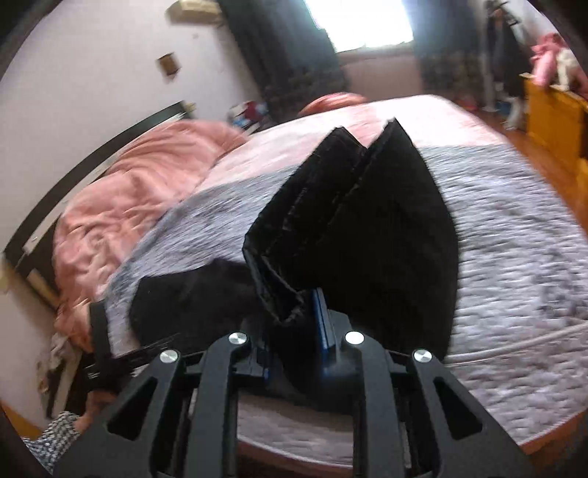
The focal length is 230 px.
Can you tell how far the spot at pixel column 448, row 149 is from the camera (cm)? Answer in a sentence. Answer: The depth at the spot at pixel column 448, row 149 is 53.3cm.
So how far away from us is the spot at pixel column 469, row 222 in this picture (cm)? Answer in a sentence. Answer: From where the picture was taken, the spot at pixel column 469, row 222 is about 33.6cm away.
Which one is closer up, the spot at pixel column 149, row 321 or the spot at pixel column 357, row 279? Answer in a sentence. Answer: Of the spot at pixel column 149, row 321 and the spot at pixel column 357, row 279, the camera is closer to the spot at pixel column 357, row 279.
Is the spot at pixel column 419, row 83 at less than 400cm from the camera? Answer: yes
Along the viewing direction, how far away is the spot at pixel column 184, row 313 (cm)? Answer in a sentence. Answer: In this image, the depth of the spot at pixel column 184, row 313 is roughly 40.1cm.
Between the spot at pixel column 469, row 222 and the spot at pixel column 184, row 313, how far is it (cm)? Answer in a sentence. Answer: Taking depth into account, the spot at pixel column 184, row 313 and the spot at pixel column 469, row 222 are 58.9cm apart.
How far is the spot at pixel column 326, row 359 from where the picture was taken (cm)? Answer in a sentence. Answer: The spot at pixel column 326, row 359 has a depth from the camera of 7.3cm.
